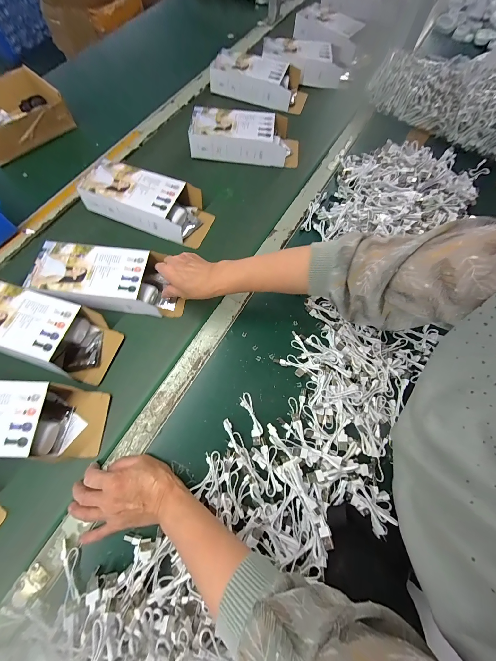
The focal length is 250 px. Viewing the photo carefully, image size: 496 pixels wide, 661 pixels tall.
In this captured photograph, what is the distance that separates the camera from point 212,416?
39.3 centimetres

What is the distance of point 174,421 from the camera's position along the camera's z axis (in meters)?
0.386

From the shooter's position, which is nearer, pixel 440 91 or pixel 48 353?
pixel 48 353

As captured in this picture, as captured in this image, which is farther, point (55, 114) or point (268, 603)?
point (55, 114)

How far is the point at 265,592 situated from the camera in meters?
0.206

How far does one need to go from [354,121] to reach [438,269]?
67.2 centimetres

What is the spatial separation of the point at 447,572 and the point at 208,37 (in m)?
1.589

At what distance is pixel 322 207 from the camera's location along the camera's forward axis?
52.9cm

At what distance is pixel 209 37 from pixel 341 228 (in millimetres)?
1124

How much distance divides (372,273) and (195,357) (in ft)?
0.972

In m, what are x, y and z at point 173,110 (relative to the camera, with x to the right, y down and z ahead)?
(-0.194, -0.574, 0.645)

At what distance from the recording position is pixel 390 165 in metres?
0.506

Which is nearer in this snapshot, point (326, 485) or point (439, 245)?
point (439, 245)

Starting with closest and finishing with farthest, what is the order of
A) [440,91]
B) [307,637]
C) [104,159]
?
[307,637]
[104,159]
[440,91]

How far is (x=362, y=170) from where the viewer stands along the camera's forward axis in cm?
51.5

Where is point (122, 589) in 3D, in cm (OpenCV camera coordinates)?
(-14.9, 30.9, 29.4)

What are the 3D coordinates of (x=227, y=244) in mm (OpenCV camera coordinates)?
(-48, -206, 593)

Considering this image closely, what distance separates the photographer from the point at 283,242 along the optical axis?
1.696ft

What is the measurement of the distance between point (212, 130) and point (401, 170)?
16.13 inches

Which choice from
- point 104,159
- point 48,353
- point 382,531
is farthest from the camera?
point 104,159

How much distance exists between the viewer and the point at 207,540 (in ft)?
0.858

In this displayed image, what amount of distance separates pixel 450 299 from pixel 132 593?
0.467 m

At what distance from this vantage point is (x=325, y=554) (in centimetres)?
30.6
